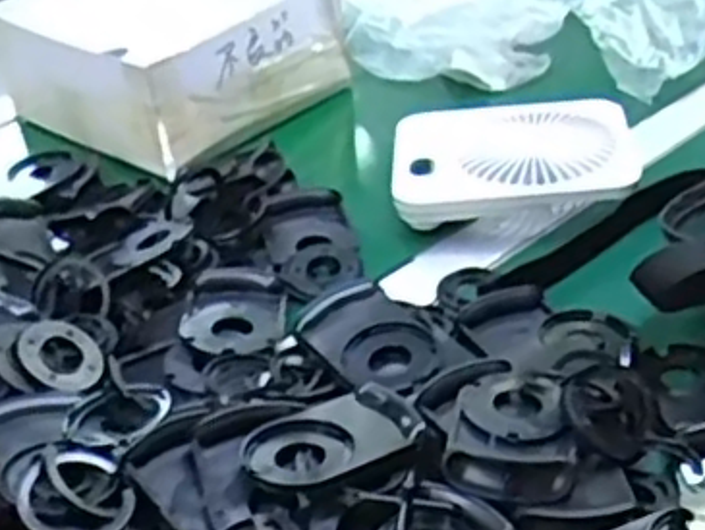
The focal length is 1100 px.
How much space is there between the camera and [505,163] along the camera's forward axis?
740 millimetres

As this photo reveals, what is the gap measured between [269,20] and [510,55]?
0.20 meters

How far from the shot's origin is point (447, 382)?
21.34 inches

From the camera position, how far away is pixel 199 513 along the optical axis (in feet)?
1.66

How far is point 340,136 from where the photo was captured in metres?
0.94

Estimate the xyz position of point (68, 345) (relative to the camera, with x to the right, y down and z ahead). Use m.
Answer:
(-0.150, 0.043, 0.598)

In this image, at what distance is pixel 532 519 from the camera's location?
1.549 feet

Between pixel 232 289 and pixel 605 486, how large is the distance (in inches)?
10.76

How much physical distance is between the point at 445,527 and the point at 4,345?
250 mm

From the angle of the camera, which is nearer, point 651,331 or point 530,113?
point 651,331

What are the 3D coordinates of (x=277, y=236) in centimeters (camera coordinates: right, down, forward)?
(-5.0, -1.9, 74.4)

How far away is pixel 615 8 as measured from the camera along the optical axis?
0.89 meters

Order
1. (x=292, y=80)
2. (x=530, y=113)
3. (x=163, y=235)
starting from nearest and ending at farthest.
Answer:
(x=163, y=235) < (x=530, y=113) < (x=292, y=80)

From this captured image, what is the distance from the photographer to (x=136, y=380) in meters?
0.61

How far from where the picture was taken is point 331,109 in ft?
3.03

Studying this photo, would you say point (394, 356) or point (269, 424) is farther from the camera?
point (394, 356)

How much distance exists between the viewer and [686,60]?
34.64 inches

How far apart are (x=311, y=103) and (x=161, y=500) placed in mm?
453

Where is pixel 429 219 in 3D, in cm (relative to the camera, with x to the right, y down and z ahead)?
(5.1, -3.0, 71.6)

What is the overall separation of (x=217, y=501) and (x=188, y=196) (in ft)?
1.05

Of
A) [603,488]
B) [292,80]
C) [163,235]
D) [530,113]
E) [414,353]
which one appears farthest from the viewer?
[292,80]

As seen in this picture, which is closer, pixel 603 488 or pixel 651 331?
pixel 603 488

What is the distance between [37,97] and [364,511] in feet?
1.73
